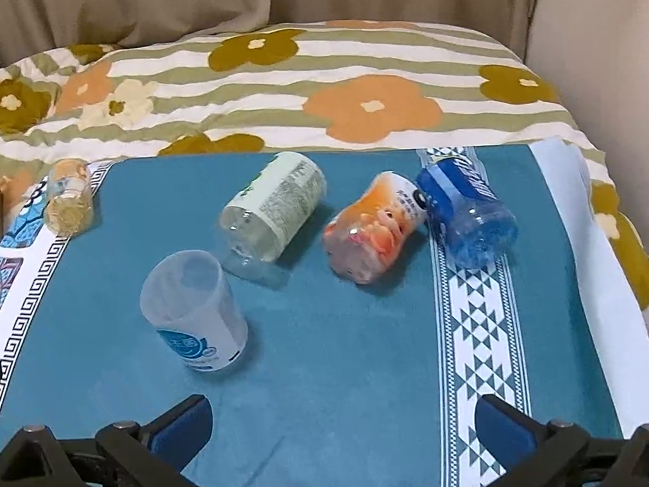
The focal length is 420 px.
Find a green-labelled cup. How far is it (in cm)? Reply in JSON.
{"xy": [273, 209], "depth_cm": 32.2}
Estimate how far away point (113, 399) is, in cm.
29.7
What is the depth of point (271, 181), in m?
0.333
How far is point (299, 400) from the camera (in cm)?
29.5
